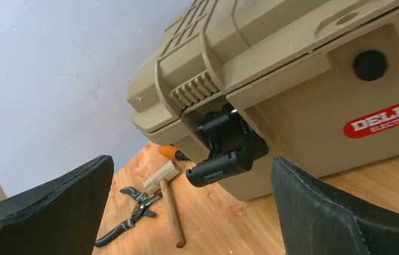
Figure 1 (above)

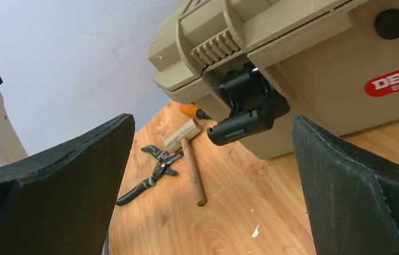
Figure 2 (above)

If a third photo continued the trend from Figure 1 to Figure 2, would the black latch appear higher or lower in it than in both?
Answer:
Higher
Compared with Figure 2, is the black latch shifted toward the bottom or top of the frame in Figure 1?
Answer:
Bottom
